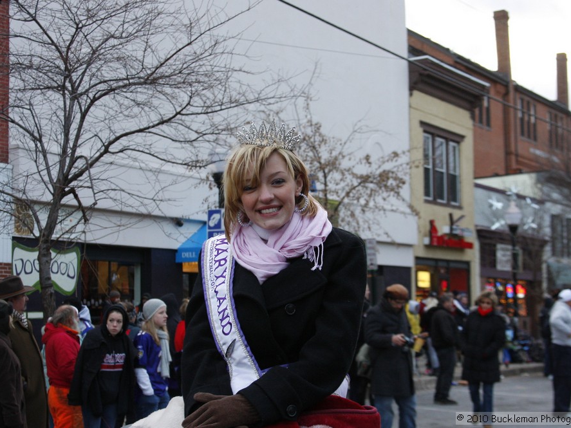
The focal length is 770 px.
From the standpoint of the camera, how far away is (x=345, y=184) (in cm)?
1997

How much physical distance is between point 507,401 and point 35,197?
8.93 m

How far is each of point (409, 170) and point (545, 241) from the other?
28.5 ft

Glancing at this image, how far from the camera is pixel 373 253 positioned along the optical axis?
631 inches

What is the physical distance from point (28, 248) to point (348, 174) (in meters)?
10.1

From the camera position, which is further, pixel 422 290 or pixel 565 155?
pixel 565 155

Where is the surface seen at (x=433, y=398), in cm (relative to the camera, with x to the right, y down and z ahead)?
(279, 349, 1464)

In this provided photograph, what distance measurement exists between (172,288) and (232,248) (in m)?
15.3

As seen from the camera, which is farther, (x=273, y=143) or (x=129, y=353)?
(x=129, y=353)

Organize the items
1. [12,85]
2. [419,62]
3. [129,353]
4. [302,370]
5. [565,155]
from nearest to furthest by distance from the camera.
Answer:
[302,370], [129,353], [12,85], [419,62], [565,155]

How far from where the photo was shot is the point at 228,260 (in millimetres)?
2719

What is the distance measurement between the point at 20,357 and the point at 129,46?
6841 mm

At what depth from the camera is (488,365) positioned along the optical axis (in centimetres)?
1030

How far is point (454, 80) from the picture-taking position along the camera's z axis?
88.3 ft

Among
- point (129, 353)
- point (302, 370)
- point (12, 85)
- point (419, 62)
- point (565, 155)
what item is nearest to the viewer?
point (302, 370)

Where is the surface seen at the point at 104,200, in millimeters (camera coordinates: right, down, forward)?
(-3571, -267, 15258)

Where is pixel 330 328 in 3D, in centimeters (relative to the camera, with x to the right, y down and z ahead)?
(15, 38, 255)

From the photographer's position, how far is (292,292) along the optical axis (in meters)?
2.59

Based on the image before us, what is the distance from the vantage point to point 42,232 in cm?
862

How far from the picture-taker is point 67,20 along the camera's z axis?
9617 millimetres

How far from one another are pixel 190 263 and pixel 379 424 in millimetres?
15398

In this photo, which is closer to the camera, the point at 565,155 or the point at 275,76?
the point at 275,76

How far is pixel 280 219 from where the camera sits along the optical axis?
270 cm
